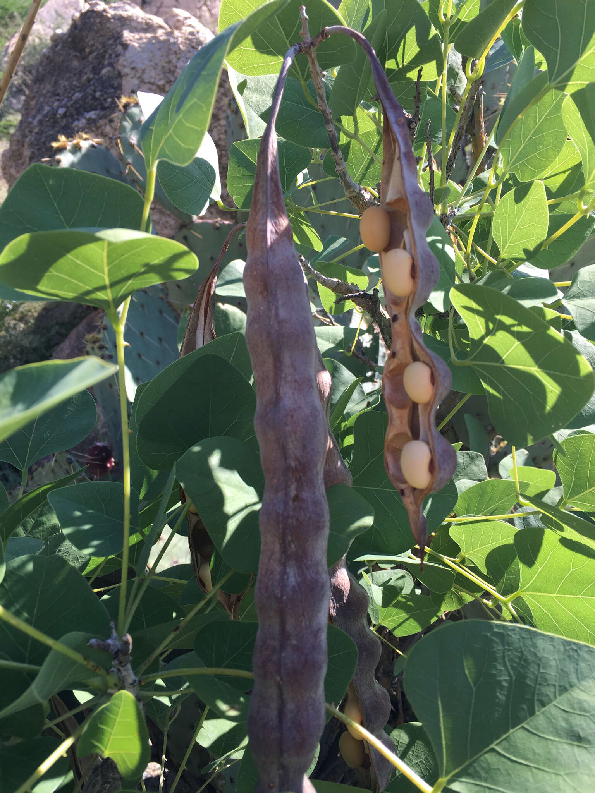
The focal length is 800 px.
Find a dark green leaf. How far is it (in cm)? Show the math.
Position in the image: (225, 496)
Edges: (209, 438), (248, 572)
Size in the image = sqrt((248 - 209)^2 + (572 - 438)^2) = 140 px
Real size: about 4.3 cm
Depth = focal length * real size / size in the image = 800 * 4.3 / 140 = 24.6 cm
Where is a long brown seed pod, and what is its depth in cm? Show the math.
Position in the image: (401, 311)
Edges: (358, 33), (421, 556)
Size in the image = sqrt((421 - 358)^2 + (556 - 33)^2) = 527 px
Real size: about 15.2 cm
Depth = focal length * real size / size in the image = 800 * 15.2 / 527 = 23.1 cm
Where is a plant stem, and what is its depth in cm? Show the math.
Position in the image: (126, 456)
Edges: (123, 634), (126, 301)
Size in the image = sqrt((126 - 123)^2 + (634 - 301)^2) = 333 px
Real size: about 9.5 cm
Depth = focal length * real size / size in the image = 800 * 9.5 / 333 = 22.8 cm
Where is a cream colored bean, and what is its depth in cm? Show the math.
Position in the image: (398, 272)
Edges: (393, 248), (401, 296)
Size in the image = sqrt((401 - 393)^2 + (296 - 248)^2) = 49 px
Real size: about 1.4 cm
Depth = focal length * real size / size in the image = 800 * 1.4 / 49 = 22.9 cm
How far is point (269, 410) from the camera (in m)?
0.220
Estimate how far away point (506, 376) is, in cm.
24.8
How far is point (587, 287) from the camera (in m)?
0.274
